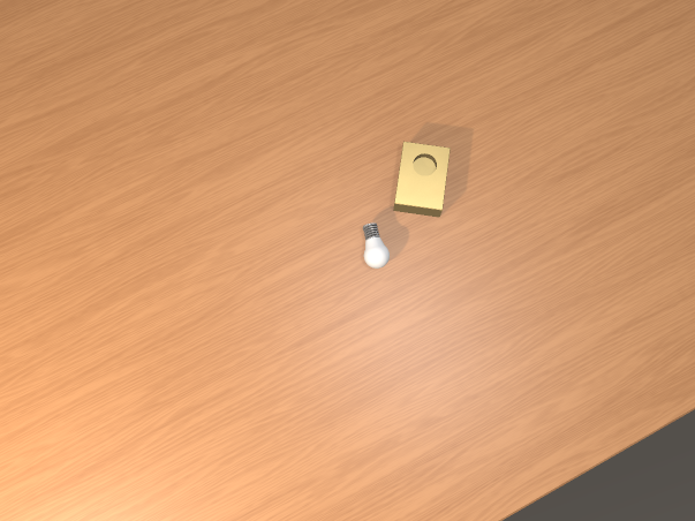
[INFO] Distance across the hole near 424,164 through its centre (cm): 2.2
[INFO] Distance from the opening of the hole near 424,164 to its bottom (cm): 0.8
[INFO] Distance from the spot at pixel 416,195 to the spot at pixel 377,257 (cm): 6.8
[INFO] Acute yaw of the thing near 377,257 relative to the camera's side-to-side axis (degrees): 78
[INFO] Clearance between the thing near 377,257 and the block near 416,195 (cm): 2.3
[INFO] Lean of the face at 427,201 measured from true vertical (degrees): 88
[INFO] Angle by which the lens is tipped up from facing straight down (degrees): 14
